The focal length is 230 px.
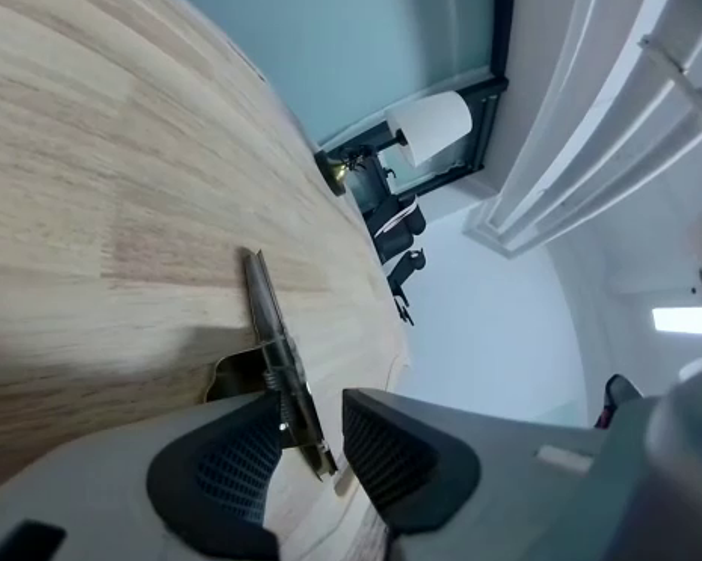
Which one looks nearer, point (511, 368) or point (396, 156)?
point (396, 156)

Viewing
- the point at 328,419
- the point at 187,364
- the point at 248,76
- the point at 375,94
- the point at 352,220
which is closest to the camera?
the point at 187,364

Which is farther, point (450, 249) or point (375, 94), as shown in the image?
point (450, 249)

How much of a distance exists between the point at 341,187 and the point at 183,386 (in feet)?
1.977

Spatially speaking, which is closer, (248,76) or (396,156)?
(248,76)

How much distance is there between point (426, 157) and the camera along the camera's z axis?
0.528 metres

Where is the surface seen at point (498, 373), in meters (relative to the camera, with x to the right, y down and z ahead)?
(1.791, 1.088, 2.466)

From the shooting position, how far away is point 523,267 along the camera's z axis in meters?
2.519

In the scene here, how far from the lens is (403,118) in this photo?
463 millimetres

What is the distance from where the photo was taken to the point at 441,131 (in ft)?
1.573

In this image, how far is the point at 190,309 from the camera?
0.323ft

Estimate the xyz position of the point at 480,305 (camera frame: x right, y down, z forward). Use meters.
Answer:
(1.556, 0.293, 2.621)

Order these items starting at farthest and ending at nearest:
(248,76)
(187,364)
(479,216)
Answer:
(479,216)
(248,76)
(187,364)

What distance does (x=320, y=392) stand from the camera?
0.190m

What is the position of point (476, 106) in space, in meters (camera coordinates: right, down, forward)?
(0.812, -1.061, 1.160)

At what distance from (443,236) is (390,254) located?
1.051 metres

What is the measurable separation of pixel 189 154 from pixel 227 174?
0.133 ft

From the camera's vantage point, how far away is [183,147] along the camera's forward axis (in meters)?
0.123

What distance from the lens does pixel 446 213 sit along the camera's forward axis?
1.910 m

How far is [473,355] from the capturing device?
2.582m

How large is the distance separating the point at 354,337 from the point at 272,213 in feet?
0.669

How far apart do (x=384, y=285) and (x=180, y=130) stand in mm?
754

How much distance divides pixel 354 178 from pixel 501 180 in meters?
1.186
